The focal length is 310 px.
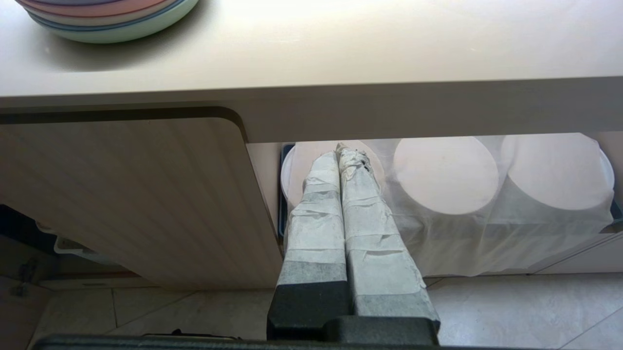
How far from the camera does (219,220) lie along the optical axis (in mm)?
557

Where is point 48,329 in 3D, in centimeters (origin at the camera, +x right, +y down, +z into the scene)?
(-87.0, 50.2, 101.9)

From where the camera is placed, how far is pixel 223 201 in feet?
1.61

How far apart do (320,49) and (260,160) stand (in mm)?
204

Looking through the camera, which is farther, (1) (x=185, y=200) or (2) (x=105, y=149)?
(1) (x=185, y=200)

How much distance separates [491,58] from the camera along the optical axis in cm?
31.4

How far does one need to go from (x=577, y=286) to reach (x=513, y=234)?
1.947 feet

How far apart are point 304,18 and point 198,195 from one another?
292mm

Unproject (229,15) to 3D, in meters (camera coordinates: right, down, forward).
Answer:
(-0.095, -0.186, 0.354)

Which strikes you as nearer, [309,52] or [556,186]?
[309,52]

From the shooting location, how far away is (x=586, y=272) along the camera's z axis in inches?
41.61

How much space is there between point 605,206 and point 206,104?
0.91 metres

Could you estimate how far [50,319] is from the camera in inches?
41.00

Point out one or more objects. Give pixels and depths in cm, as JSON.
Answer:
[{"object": "thin cloth", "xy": [486, 228], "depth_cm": 70.2}]

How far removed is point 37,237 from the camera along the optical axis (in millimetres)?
1000

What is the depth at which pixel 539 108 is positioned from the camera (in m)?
0.34

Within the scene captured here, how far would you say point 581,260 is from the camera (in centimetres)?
94.0

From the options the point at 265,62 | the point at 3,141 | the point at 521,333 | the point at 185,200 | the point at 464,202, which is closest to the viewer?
the point at 265,62
